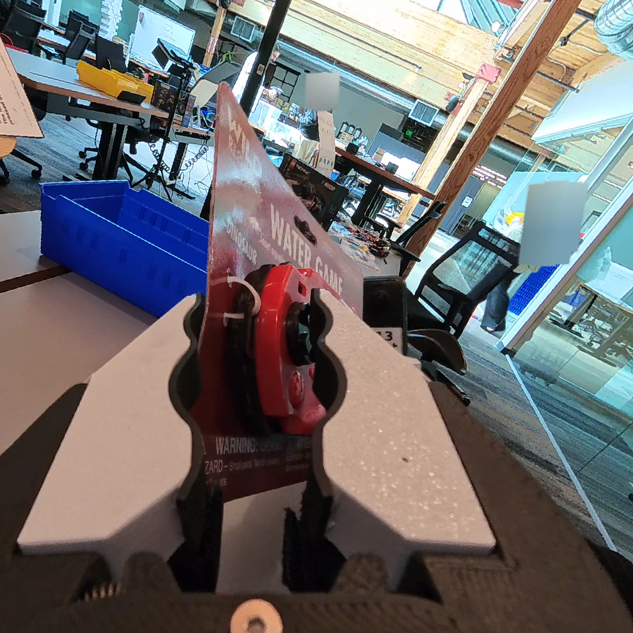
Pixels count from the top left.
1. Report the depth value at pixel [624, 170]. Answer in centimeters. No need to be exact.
Its depth is about 471 cm.
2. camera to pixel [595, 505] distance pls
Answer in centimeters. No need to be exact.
Approximately 254 cm.
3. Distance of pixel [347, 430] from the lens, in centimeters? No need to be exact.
Roughly 8 cm.
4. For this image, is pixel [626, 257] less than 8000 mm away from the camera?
Yes.
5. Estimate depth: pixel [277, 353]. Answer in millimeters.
It's 139 mm away.
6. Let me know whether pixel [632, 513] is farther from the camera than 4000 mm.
No.
